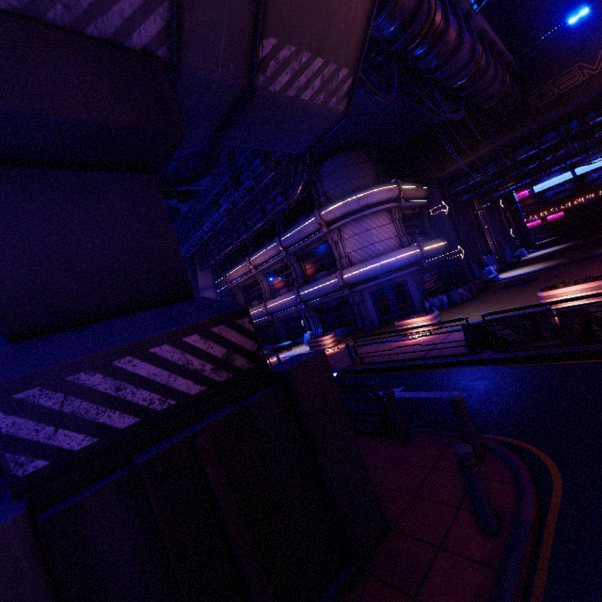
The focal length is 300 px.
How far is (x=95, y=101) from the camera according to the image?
360 centimetres

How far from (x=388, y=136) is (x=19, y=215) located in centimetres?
2344

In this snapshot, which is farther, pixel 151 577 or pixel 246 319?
pixel 246 319

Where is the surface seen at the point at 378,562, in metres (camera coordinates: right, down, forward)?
(0.99, 3.33, 3.83)

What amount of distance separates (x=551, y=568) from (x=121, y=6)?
8.33 m

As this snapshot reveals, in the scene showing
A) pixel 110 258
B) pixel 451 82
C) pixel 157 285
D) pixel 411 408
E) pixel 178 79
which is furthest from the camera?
pixel 451 82

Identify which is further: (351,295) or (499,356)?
(351,295)

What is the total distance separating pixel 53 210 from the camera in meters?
3.42

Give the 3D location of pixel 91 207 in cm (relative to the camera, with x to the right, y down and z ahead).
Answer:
(-256, -114, 368)

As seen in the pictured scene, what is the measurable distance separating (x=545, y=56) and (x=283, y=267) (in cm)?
2186

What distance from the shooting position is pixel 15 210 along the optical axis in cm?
321

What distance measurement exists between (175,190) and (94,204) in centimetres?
1579

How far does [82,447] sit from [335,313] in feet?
71.5

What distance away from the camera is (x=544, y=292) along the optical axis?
36.8ft

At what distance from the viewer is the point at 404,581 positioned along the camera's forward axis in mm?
3486

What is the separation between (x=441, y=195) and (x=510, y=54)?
9734mm

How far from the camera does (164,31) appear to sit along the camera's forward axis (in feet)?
13.8

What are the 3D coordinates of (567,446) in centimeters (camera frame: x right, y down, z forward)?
(434, 237, 490)

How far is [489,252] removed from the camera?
98.4ft

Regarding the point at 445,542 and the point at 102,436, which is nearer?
the point at 102,436

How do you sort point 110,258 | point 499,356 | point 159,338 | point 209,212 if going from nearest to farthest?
point 159,338 < point 110,258 < point 499,356 < point 209,212

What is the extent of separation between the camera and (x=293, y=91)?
238 inches

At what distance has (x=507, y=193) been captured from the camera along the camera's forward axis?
3184 cm
